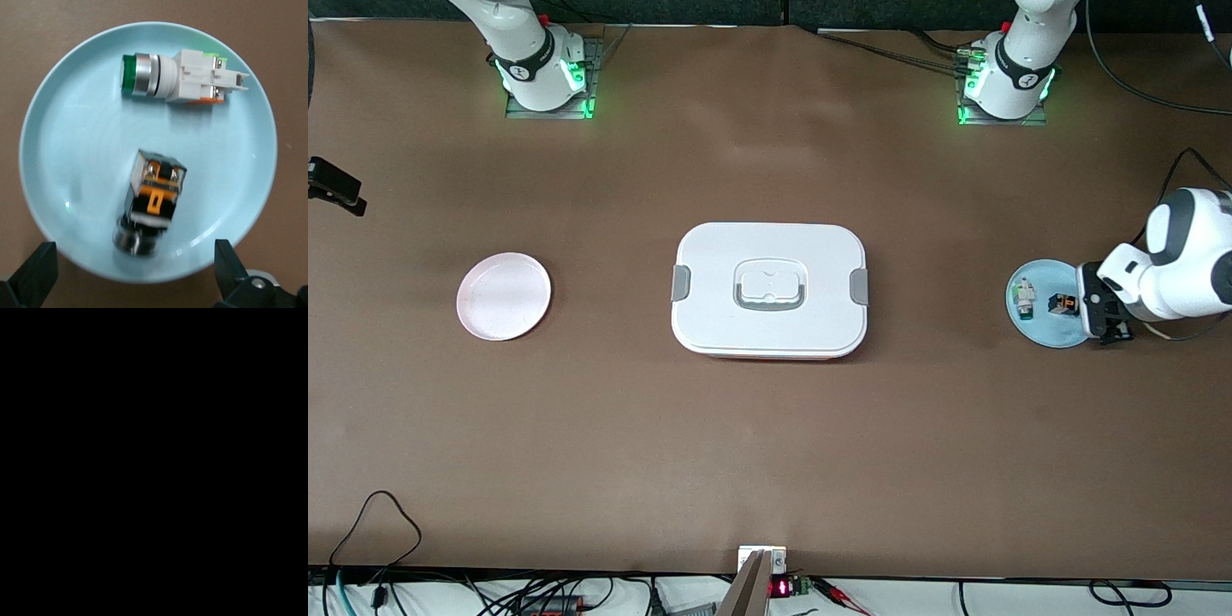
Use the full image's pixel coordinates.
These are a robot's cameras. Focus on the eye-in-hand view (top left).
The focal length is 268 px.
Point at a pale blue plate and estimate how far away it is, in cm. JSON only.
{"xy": [77, 150], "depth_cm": 18.9}
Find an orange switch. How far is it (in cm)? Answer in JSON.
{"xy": [154, 198], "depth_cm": 17.1}
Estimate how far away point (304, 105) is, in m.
0.230
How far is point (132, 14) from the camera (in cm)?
18.9
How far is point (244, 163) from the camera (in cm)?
21.6
